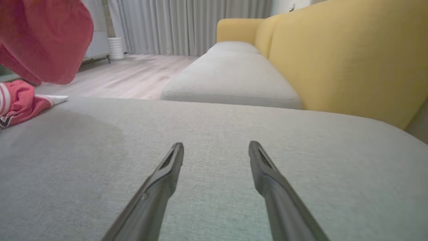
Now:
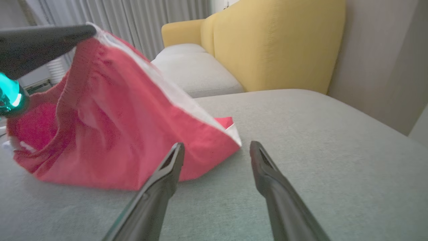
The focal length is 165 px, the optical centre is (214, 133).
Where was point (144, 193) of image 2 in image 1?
on the gripper
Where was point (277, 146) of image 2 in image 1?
[371, 208]
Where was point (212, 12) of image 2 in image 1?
[273, 13]
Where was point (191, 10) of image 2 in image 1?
[251, 9]
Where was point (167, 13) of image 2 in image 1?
[226, 8]
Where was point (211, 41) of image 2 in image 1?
[268, 43]
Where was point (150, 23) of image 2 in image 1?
[208, 17]
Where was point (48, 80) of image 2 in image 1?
[107, 55]
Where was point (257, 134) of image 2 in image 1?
[341, 180]
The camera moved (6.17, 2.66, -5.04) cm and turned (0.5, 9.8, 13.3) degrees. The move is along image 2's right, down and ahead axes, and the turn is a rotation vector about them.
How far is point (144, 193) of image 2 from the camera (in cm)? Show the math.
Same point in image 1: it moves with the camera, so can't triangulate
Estimated depth ≈ 7.2 cm
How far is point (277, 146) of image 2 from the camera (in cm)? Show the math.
Same point in image 1: (371, 208)
Lens distortion: too large to triangulate
Estimated depth ≈ 25.6 cm
